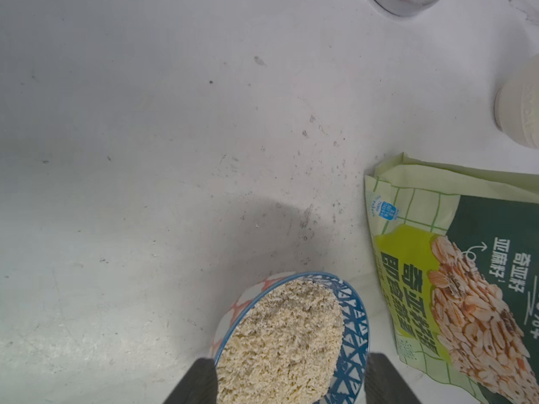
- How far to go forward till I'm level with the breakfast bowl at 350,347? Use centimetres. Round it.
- Around 8 cm forward.
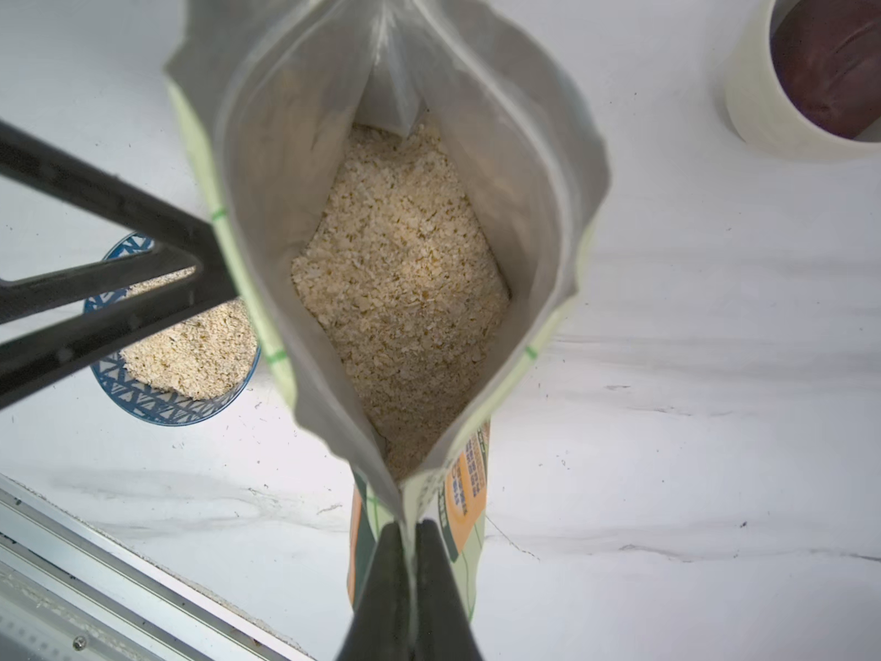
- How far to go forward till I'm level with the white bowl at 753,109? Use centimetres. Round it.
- Around 20 cm forward.
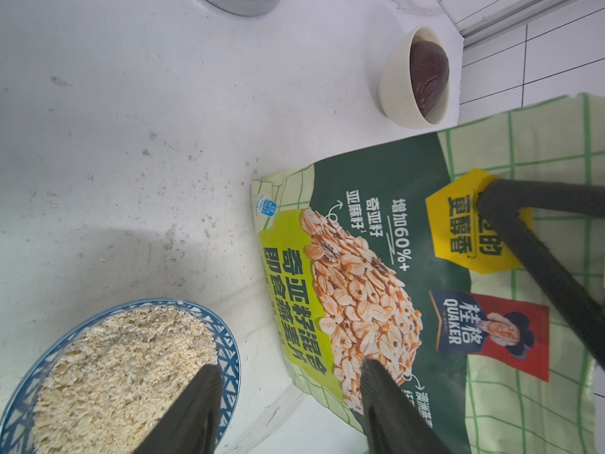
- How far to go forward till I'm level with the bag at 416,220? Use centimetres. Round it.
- Around 5 cm forward.
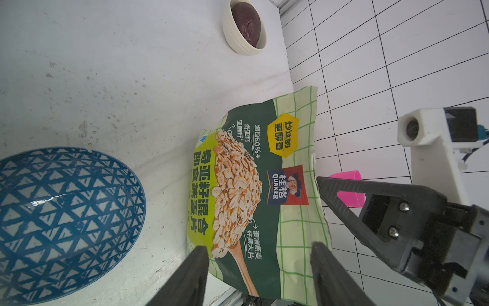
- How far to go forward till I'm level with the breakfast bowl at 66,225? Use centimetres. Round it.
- Around 6 cm forward.
